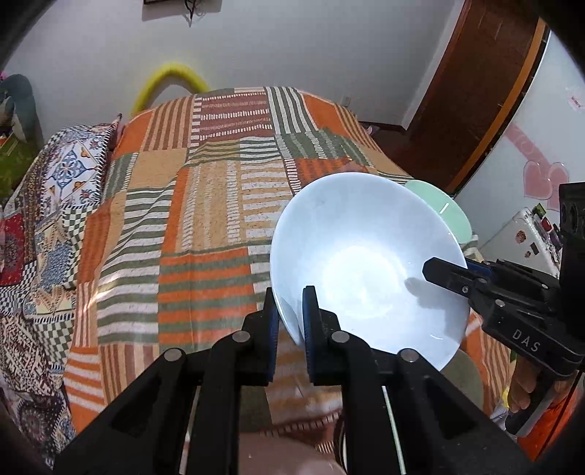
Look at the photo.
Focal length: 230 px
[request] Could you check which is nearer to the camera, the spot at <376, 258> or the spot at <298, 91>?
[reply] The spot at <376, 258>
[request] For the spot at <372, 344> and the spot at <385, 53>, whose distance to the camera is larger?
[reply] The spot at <385, 53>
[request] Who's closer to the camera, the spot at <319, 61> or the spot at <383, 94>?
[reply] The spot at <319, 61>
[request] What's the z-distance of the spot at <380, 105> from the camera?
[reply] 1.701 metres
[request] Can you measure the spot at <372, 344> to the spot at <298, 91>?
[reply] 0.674 metres
